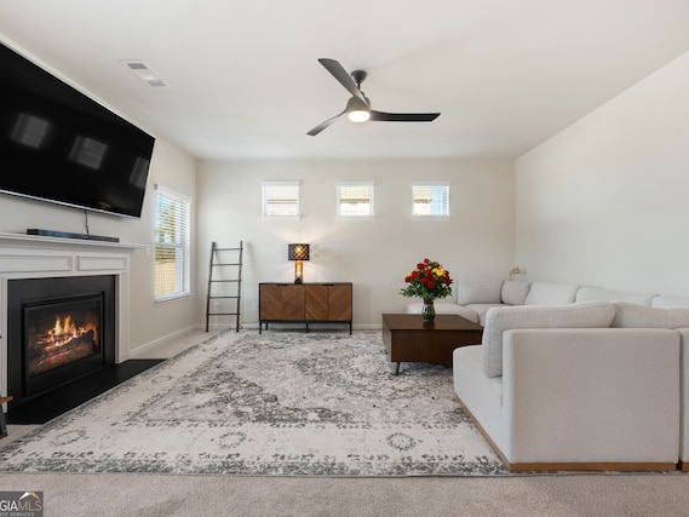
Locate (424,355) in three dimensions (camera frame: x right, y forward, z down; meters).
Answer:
(0.80, 3.25, 0.96)

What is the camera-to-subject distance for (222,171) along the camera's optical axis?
577cm

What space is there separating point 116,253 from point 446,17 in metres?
3.88

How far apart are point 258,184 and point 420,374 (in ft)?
13.5

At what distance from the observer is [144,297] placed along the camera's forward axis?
4.35 metres

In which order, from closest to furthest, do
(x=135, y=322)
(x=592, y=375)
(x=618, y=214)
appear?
1. (x=592, y=375)
2. (x=618, y=214)
3. (x=135, y=322)

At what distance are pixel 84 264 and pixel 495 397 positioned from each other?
375 cm

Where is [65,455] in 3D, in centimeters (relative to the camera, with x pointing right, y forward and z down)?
(-161, 197, 115)

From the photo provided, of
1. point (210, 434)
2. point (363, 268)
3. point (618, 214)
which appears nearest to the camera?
point (210, 434)

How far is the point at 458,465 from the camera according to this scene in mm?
1823

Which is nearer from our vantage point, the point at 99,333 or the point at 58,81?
the point at 58,81

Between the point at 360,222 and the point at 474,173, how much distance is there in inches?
83.9

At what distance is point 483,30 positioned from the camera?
2420 millimetres

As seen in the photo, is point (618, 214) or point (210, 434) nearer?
point (210, 434)

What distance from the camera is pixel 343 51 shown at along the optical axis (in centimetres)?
269

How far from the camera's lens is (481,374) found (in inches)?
82.5

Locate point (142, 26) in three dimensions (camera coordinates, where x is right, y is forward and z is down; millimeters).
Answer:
(-1467, 2446, -1692)

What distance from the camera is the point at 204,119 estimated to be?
13.3 feet

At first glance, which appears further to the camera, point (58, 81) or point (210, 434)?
point (58, 81)

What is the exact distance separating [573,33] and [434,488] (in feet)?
10.5

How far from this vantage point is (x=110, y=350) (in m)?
3.72

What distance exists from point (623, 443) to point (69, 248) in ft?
14.3

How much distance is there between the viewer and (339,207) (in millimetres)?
5716
